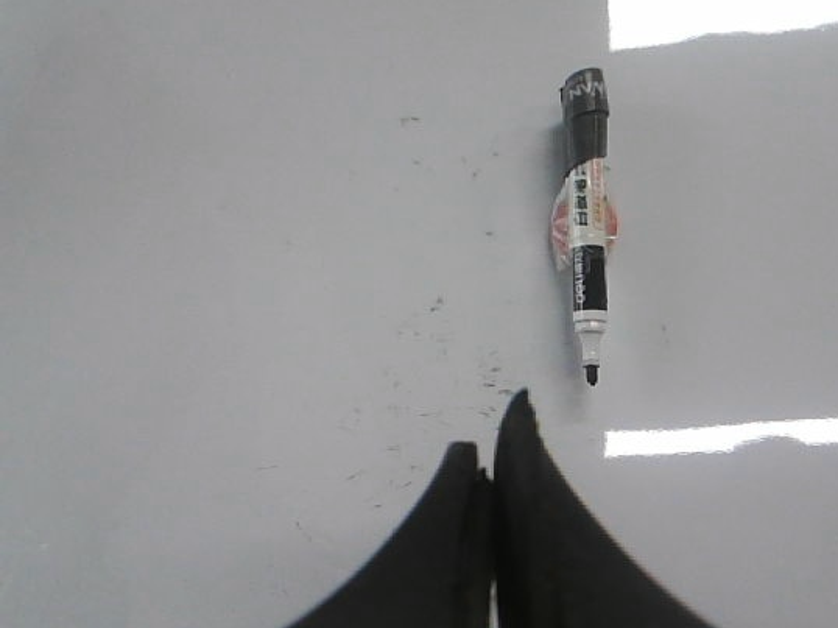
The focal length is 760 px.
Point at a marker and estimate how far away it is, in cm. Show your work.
Position in the image: (583, 94)
Endpoints: (583, 70), (594, 383)
Size in pixels = √((594 − 583)² + (383 − 70)²) = 313 px
Physical size ≈ 13.8 cm
Distance = focal length × physical size ÷ size in pixels = 760 × 13.8 ÷ 313 = 33.5 cm
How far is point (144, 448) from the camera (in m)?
0.348
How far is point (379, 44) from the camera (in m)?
0.383
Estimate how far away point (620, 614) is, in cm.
7.2
